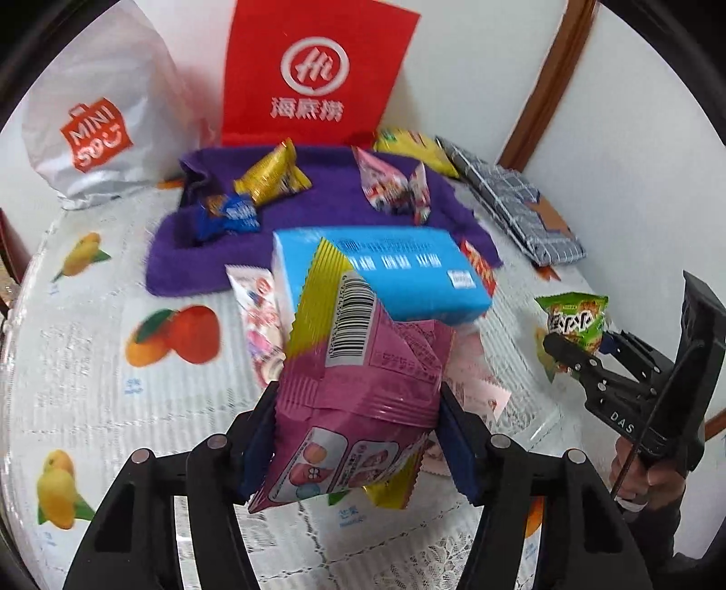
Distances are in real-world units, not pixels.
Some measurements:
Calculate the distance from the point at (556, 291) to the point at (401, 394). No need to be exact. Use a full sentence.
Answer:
The 3D distance between the point at (556, 291) and the point at (401, 394) comes to 39 centimetres.
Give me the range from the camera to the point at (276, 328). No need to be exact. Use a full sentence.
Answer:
The range from the camera to the point at (276, 328) is 18 centimetres.
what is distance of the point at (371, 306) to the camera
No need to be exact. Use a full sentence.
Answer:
The estimated depth of the point at (371, 306) from the camera is 10 centimetres.
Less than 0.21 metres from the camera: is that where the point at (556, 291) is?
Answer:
No
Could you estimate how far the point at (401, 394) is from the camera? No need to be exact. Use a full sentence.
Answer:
The point at (401, 394) appears at a camera distance of 9 centimetres.
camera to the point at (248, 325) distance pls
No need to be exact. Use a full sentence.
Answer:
The distance from the camera to the point at (248, 325) is 18 centimetres.
